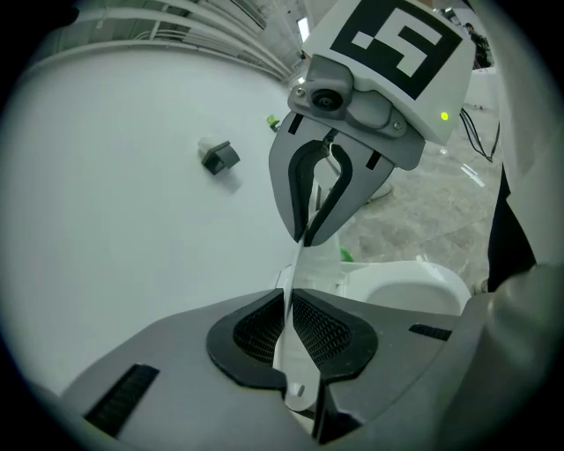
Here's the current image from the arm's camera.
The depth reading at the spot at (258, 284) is 68.6 cm.
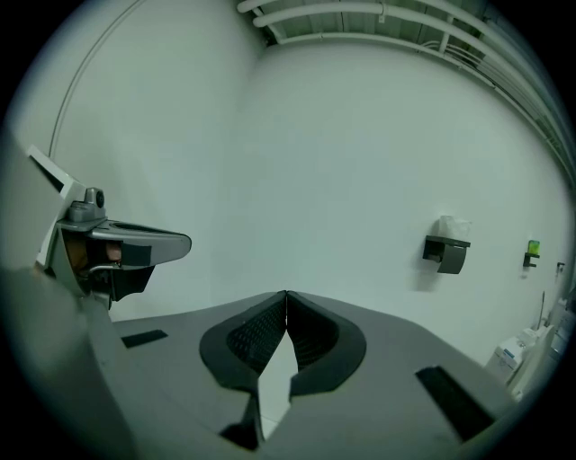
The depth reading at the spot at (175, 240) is 11.2 cm.
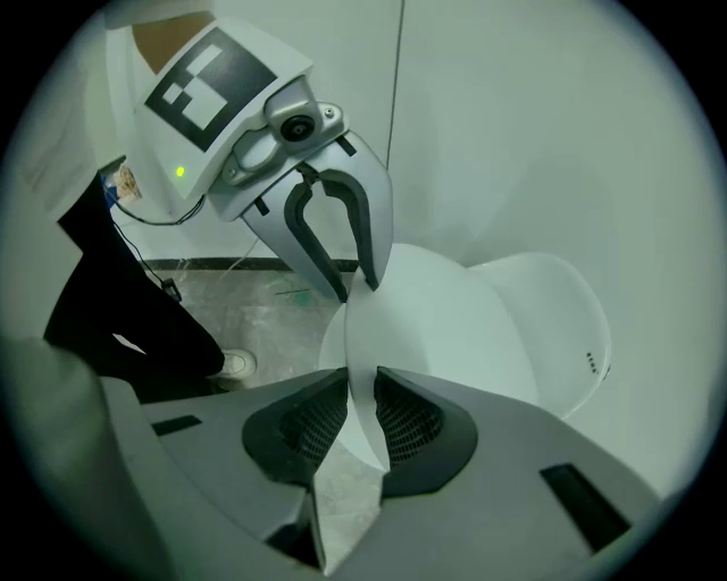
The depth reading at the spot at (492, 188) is 57.2 cm.
